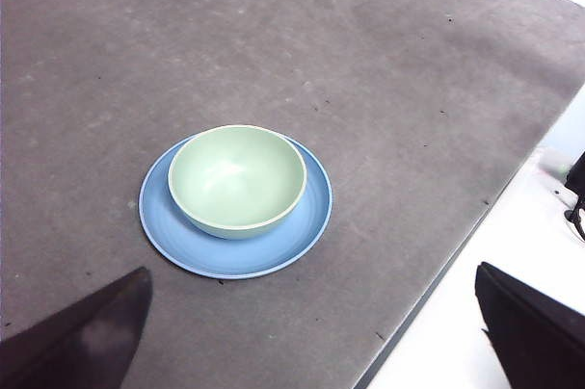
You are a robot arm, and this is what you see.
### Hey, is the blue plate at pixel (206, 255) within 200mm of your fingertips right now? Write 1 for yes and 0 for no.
0

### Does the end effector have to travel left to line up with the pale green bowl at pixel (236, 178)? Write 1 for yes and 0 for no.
1

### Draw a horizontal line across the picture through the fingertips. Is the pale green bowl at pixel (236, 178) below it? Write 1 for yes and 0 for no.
0.

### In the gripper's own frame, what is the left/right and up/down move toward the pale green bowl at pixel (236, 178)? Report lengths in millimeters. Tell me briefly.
Move the gripper 92mm left and 112mm down.

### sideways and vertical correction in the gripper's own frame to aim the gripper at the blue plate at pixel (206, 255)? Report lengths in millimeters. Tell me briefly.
Move 110mm left and 162mm down.

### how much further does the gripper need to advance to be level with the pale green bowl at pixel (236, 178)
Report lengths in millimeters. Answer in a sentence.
The forward offset of the pale green bowl at pixel (236, 178) from the gripper's fingertips along the gripper's pointing direction is 364mm.

